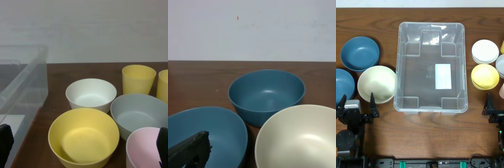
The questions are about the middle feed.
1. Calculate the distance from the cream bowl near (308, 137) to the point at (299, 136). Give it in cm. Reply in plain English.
The point at (299, 136) lies at a distance from the cream bowl near (308, 137) of about 1.7cm.
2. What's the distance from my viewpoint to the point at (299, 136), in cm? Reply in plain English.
The camera is separated from the point at (299, 136) by 27.2cm.
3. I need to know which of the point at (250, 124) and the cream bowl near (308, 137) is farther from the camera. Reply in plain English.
Between the point at (250, 124) and the cream bowl near (308, 137), the greater distance from the camera belongs to the point at (250, 124).
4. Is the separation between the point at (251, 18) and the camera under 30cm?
Nope.
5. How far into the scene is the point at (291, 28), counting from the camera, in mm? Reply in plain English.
In this image, the depth of the point at (291, 28) is roughly 532mm.
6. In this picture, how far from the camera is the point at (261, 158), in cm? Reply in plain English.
In camera coordinates, the point at (261, 158) has a depth of 21.1cm.
